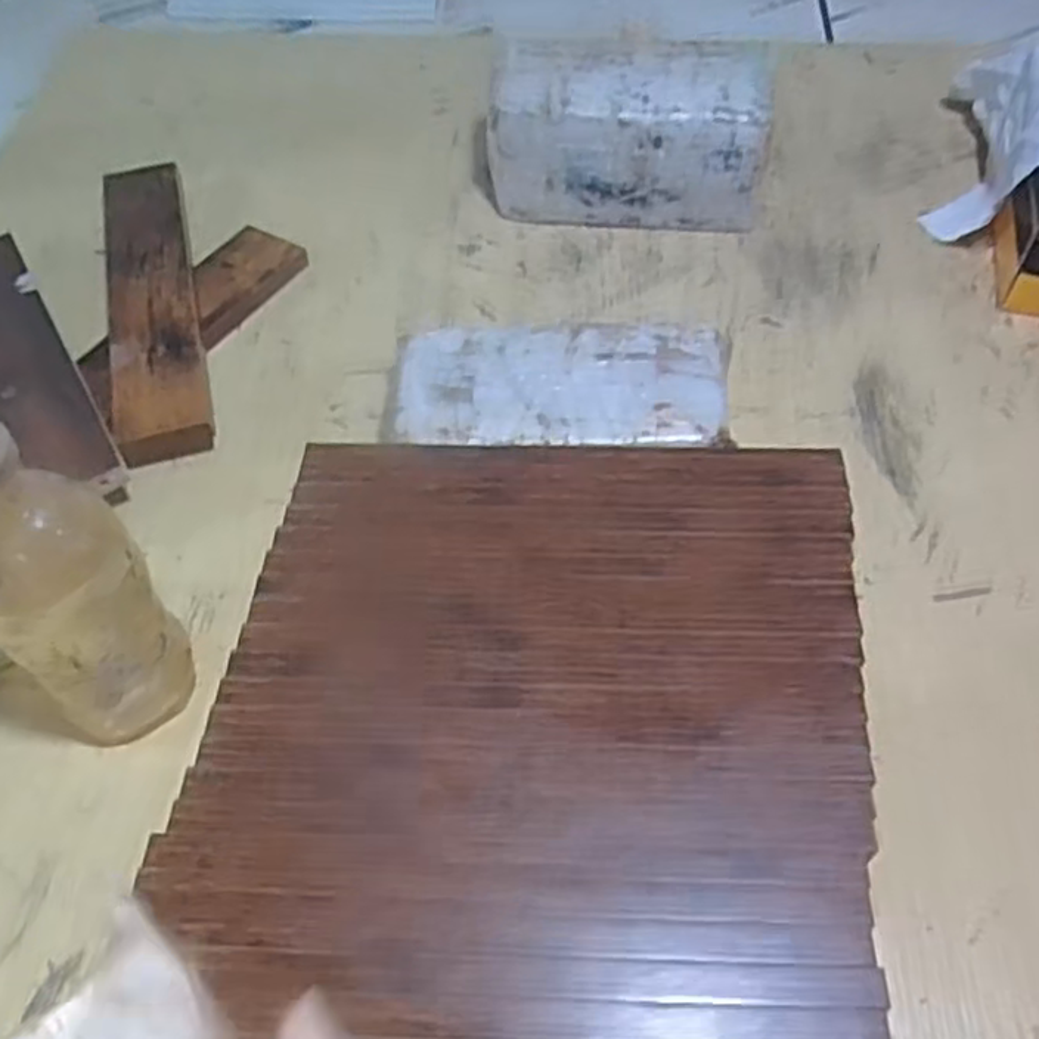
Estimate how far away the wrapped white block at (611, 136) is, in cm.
74.1
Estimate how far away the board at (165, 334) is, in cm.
68.6
